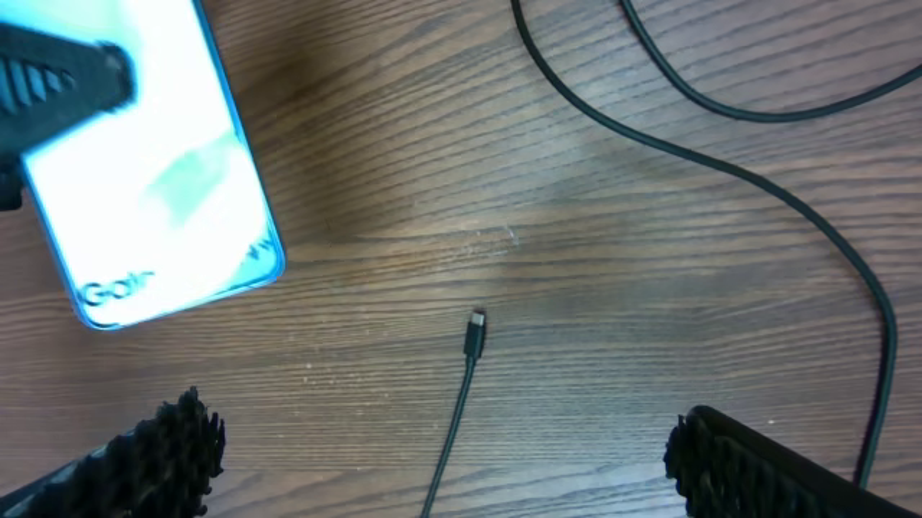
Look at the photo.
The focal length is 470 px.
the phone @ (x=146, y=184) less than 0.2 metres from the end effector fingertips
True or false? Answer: True
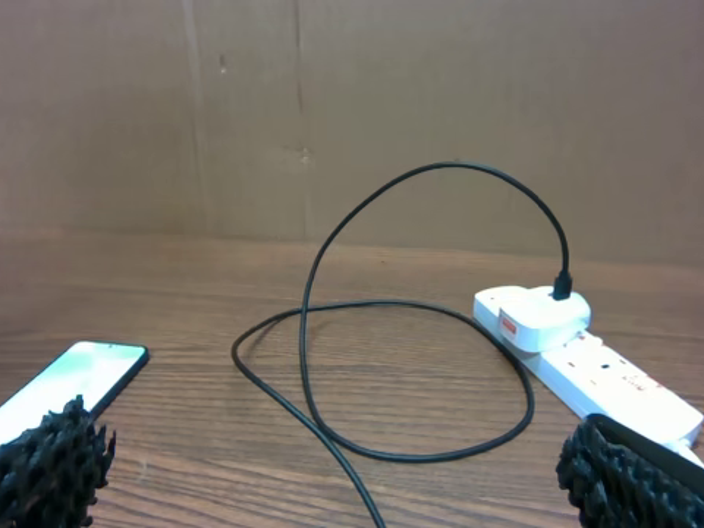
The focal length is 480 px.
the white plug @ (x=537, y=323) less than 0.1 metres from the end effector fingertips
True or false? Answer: False
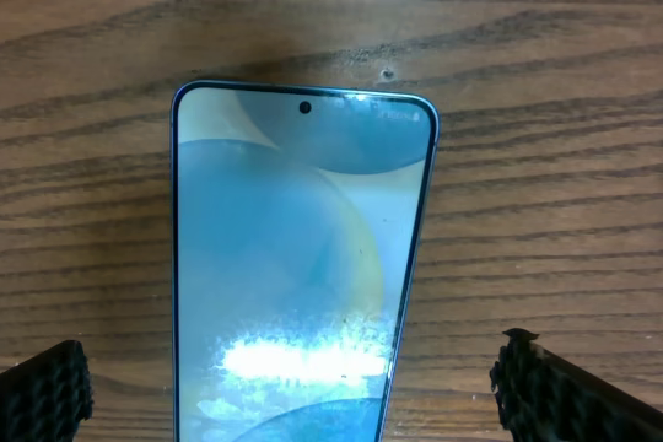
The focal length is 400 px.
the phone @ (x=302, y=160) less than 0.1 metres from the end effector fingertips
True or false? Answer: True
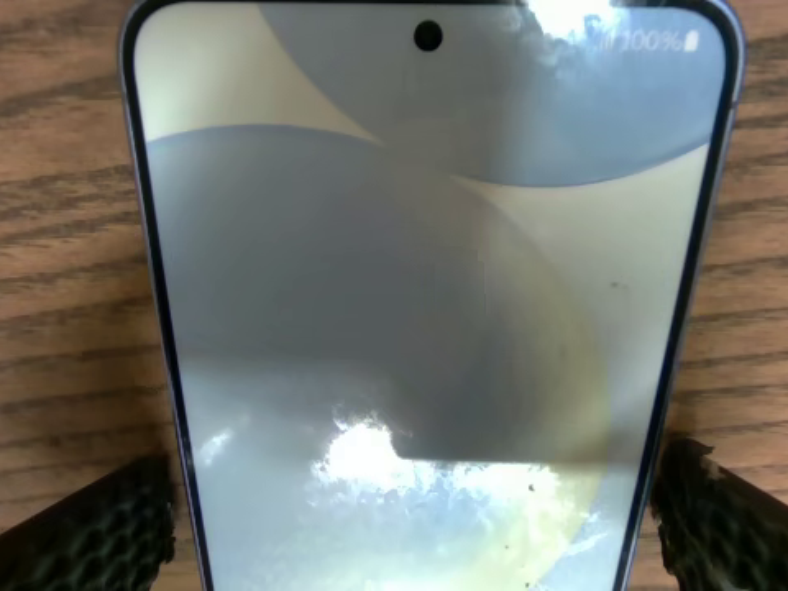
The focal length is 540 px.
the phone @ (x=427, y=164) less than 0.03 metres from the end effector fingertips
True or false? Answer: False
